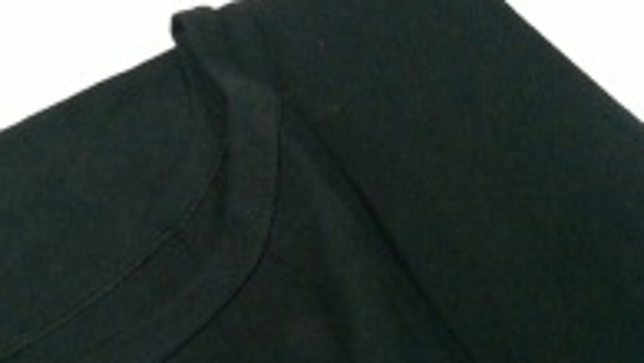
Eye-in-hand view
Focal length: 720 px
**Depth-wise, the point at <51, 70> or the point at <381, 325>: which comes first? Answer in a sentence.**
Depth-wise, of the point at <51, 70> and the point at <381, 325>, the nearer is the point at <381, 325>.

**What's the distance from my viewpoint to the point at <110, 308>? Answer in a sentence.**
As far as I can tell, the point at <110, 308> is 21.3 cm from the camera.

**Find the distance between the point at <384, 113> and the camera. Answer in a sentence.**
The estimated depth of the point at <384, 113> from the camera is 25.2 cm.

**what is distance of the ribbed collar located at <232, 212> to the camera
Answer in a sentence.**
In camera coordinates, the ribbed collar located at <232, 212> has a depth of 23.0 cm.

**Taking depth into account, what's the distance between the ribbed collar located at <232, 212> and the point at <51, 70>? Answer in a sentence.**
Between the ribbed collar located at <232, 212> and the point at <51, 70>, the distance is 10.4 cm.

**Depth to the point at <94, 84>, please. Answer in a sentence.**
The depth at the point at <94, 84> is 27.0 cm.

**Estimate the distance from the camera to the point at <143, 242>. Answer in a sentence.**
Measured from the camera, the point at <143, 242> is 22.6 cm away.

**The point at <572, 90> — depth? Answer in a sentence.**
From the viewpoint of this photo, the point at <572, 90> is 25.5 cm away.

